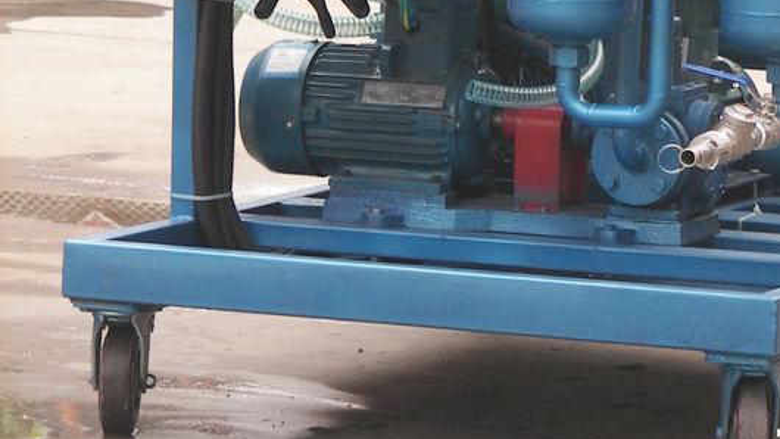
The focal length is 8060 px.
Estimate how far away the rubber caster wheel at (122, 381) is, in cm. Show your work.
Edges: (119, 321), (119, 438)
Actual size ≈ 17.1 cm
Apparent size = 438 - 321 = 117 px
Distance = focal length * actual size / apparent size = 8060 * 17.1 / 117 = 1178.0 cm
